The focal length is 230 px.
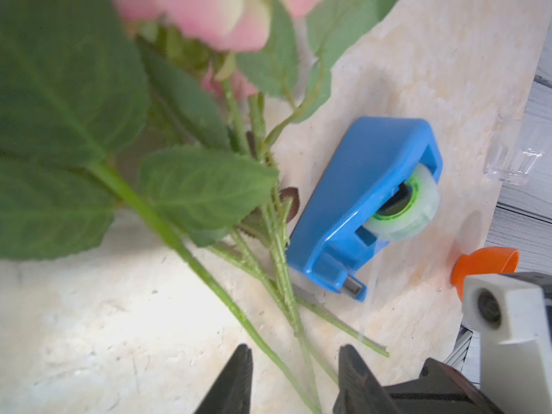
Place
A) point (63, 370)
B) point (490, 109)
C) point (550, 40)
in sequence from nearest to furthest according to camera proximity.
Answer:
point (63, 370) → point (490, 109) → point (550, 40)

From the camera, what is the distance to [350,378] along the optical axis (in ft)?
0.240

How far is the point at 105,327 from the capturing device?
0.358 ft

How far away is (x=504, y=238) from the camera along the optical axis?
0.453m

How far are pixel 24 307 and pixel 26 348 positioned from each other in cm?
1.8

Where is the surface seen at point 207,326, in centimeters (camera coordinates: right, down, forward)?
(-4.1, 6.8, 14.0)

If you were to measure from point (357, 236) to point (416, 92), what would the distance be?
5.54 inches

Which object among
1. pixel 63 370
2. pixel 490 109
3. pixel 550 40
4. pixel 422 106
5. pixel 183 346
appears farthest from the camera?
pixel 550 40

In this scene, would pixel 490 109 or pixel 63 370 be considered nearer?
pixel 63 370

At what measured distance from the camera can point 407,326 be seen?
32.9 centimetres

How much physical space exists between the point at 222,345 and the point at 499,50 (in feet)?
1.376

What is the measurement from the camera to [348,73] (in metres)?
0.150

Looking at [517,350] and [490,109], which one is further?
[490,109]

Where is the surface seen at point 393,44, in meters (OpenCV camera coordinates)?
(0.086, -0.111, 0.167)

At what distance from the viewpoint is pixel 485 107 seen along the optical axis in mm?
291

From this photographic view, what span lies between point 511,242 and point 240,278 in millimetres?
594

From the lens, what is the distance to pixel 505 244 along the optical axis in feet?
1.499

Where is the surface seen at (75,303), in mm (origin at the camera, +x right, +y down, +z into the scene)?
(-84, 38, 100)

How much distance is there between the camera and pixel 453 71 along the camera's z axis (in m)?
0.225

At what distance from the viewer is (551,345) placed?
0.106 m

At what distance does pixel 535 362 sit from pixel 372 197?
4.28 inches

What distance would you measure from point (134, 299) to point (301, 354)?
0.148 metres

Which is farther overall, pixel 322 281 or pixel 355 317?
pixel 355 317
